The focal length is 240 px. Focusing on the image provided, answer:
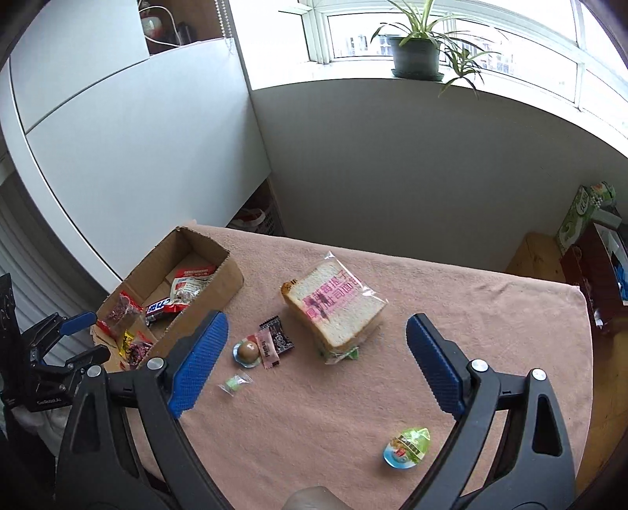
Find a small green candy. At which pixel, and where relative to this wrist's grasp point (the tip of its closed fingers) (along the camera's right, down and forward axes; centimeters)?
(236, 382), offset (-9.7, 12.7, 12.0)

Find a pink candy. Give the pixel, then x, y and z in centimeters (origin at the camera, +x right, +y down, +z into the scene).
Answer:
(267, 349), at (-5.7, 12.3, 26.9)

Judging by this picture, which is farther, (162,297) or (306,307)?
(162,297)

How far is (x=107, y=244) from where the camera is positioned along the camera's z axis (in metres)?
0.338

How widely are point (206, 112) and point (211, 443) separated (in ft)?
2.224

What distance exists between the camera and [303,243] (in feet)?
1.286

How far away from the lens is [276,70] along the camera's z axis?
2.337 feet

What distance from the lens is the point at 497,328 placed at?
232 millimetres

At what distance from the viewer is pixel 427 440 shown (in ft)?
0.552

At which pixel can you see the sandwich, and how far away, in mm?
(333, 306), 266 mm

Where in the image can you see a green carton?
(584, 219)

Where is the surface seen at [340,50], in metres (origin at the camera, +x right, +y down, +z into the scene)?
(0.144, -1.117, 1.023)

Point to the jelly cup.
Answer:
(408,447)

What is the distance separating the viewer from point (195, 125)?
1.612 feet

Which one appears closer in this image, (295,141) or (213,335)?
(213,335)

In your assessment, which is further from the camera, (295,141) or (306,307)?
(295,141)

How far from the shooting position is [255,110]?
0.680m

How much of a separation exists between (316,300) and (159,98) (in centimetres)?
52.2

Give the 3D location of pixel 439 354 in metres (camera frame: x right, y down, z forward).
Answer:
(0.046, 0.039, 0.075)

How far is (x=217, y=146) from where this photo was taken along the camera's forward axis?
581 mm

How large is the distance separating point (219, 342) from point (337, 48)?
149.9 centimetres

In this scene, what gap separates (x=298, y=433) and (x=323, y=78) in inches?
30.10

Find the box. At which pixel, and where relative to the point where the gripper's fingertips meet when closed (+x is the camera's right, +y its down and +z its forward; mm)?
(219,282), offset (-127, 10, 173)
